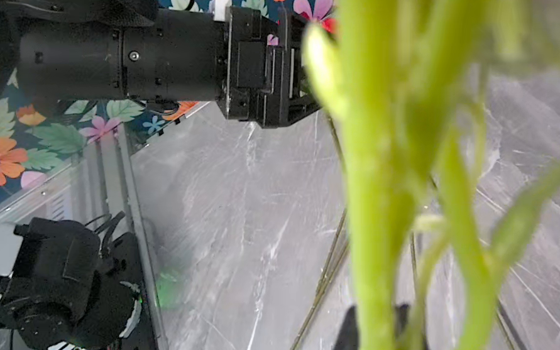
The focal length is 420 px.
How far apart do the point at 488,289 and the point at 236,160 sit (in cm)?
55.9

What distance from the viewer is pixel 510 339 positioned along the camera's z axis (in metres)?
0.36

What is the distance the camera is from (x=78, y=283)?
18.52 inches

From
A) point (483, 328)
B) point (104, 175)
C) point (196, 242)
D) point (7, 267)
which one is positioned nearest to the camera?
point (483, 328)

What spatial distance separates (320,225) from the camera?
1.676 ft

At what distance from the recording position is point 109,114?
2.541 feet

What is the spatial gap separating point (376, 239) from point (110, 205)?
0.68 metres

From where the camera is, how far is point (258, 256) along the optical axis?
0.53 metres

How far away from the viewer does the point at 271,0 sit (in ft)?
2.39

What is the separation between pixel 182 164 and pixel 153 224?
8.9 centimetres

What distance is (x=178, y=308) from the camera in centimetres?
54.9

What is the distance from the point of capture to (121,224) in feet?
2.18

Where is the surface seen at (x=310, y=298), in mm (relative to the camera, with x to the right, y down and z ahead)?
(37, 117, 474)

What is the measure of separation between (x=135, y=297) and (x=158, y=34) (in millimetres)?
376

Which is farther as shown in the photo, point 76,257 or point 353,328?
point 76,257

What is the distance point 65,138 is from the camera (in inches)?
30.56

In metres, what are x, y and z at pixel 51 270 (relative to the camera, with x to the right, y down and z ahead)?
(-0.200, 0.074, 0.460)

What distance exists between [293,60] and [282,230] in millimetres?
309

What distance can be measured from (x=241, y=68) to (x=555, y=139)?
36.1cm

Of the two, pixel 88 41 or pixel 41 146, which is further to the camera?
pixel 41 146

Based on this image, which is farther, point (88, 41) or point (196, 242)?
point (196, 242)

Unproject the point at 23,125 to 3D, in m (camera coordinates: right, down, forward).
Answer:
(-0.381, -0.080, 0.739)

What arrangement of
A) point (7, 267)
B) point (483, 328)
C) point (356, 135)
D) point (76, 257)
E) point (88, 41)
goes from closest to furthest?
point (356, 135), point (483, 328), point (88, 41), point (7, 267), point (76, 257)
